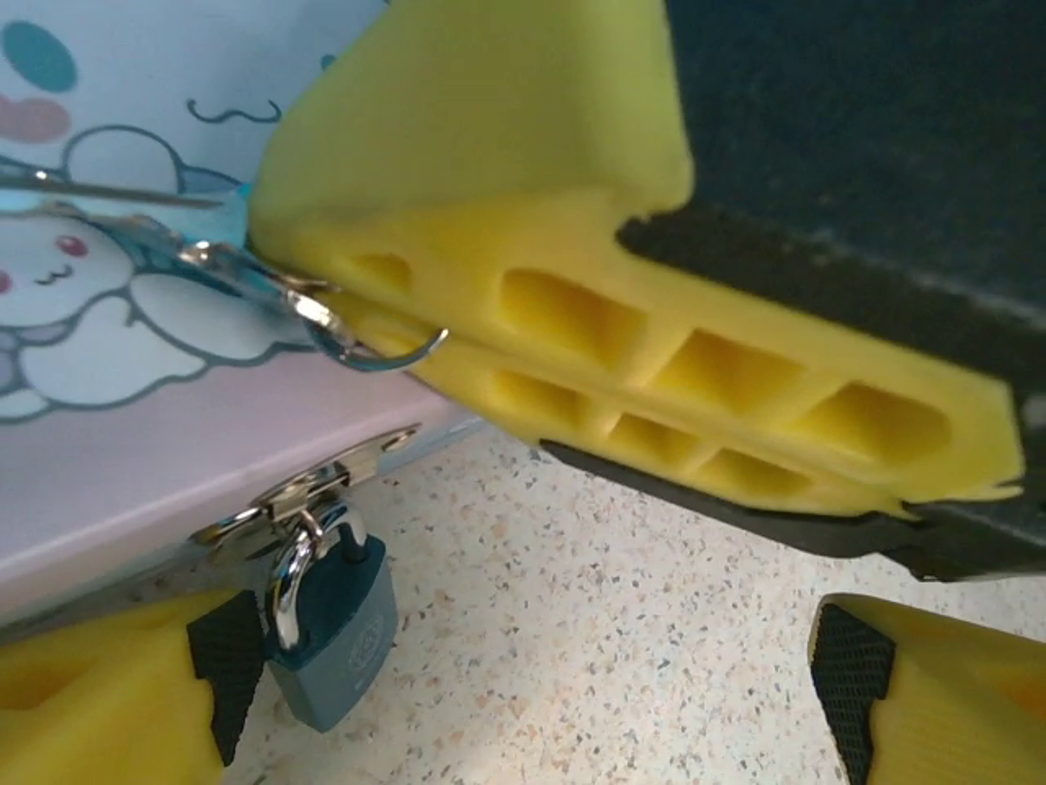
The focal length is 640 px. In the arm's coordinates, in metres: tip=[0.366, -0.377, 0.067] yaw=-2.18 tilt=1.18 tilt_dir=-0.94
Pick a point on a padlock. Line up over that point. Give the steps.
Padlock: at (335, 620)
Going straight down, the gripper lands at: (531, 625)
Gap right in the image ~ -0.021 m
Gap up in the image ~ 0.001 m
Image right, in the arm's axes = (cos(yaw), sin(yaw)) = (cos(-2.18), sin(-2.18)) = (-0.572, -0.820)
Image up, in the arm's axes = (-sin(yaw), cos(yaw)) = (0.820, -0.572)
Move = gap right * image right + gap up * image up = -0.021 * (-0.572, -0.820) + 0.001 * (0.820, -0.572) = (0.013, 0.017) m
New position = tip + move = (0.366, -0.377) + (0.013, 0.017) = (0.379, -0.360) m
Length of the move = sqrt(0.013**2 + 0.017**2) = 0.021 m
Lined up before moving (within 0.02 m)? 0.021 >= 0.02, so no
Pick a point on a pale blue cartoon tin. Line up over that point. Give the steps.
Pale blue cartoon tin: at (98, 345)
Going straight down, the gripper lands at: (531, 625)
Gap right in the image ~ -0.062 m
Gap up in the image ~ 0.008 m
Image right, in the arm's axes = (cos(yaw), sin(yaw)) = (cos(-2.18), sin(-2.18)) = (-0.572, -0.820)
Image up, in the arm's axes = (-sin(yaw), cos(yaw)) = (0.820, -0.572)
Move = gap right * image right + gap up * image up = -0.062 * (-0.572, -0.820) + 0.008 * (0.820, -0.572) = (0.042, 0.046) m
New position = tip + move = (0.366, -0.377) + (0.042, 0.046) = (0.408, -0.331) m
Length of the move = sqrt(0.042**2 + 0.046**2) = 0.062 m
Lined up before moving (within 0.02 m)? 0.062 >= 0.02, so no
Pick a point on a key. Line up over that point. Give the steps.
Key: at (311, 308)
Going straight down, the gripper lands at: (531, 625)
Gap right in the image ~ -0.049 m
Gap up in the image ~ 0.012 m
Image right, in the arm's axes = (cos(yaw), sin(yaw)) = (cos(-2.18), sin(-2.18)) = (-0.572, -0.820)
Image up, in the arm's axes = (-sin(yaw), cos(yaw)) = (0.820, -0.572)
Move = gap right * image right + gap up * image up = -0.049 * (-0.572, -0.820) + 0.012 * (0.820, -0.572) = (0.038, 0.033) m
New position = tip + move = (0.366, -0.377) + (0.038, 0.033) = (0.404, -0.344) m
Length of the move = sqrt(0.038**2 + 0.033**2) = 0.050 m
Lined up before moving (within 0.02 m)? 0.050 >= 0.02, so no
